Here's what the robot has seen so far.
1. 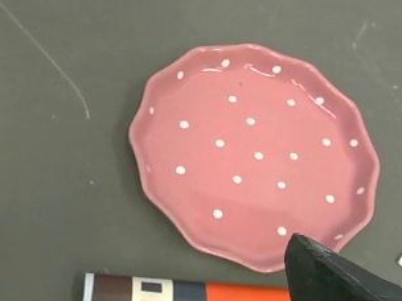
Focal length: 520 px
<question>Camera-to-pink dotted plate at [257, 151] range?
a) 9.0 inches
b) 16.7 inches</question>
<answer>b</answer>
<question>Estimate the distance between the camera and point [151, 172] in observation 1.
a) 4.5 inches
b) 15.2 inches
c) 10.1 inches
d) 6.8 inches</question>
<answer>b</answer>
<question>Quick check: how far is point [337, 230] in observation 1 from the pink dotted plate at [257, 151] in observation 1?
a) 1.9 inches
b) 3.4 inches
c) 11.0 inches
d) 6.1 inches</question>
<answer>b</answer>
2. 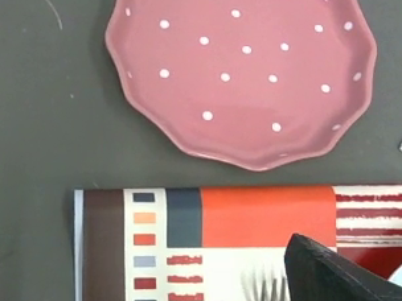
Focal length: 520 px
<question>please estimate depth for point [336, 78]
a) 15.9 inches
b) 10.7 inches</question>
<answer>a</answer>
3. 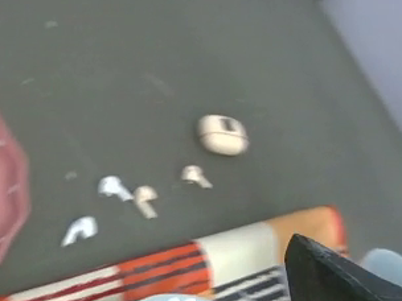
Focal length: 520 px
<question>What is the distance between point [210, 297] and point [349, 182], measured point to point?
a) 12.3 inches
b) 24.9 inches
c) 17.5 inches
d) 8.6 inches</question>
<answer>a</answer>
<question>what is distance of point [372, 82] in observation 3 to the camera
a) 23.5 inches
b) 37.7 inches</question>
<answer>b</answer>
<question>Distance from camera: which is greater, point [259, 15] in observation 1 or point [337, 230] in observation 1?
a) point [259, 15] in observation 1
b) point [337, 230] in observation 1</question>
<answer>a</answer>
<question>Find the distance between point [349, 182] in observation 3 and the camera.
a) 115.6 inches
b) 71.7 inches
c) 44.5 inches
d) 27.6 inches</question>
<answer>d</answer>
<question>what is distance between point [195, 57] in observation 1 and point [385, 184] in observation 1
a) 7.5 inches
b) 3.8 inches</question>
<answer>a</answer>
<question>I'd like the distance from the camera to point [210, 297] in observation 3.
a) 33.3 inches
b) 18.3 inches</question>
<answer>b</answer>
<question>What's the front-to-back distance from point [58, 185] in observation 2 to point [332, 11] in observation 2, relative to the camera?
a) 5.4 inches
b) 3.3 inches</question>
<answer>b</answer>
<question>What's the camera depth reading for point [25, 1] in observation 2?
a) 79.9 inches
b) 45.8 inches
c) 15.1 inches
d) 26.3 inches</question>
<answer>c</answer>
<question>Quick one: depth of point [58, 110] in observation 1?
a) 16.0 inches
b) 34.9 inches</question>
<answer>a</answer>
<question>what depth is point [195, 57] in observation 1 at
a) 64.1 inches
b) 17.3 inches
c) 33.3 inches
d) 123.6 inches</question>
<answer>b</answer>
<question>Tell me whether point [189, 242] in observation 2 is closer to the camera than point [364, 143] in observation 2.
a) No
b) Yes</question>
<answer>b</answer>
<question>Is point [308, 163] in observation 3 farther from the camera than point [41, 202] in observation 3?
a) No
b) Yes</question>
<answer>b</answer>
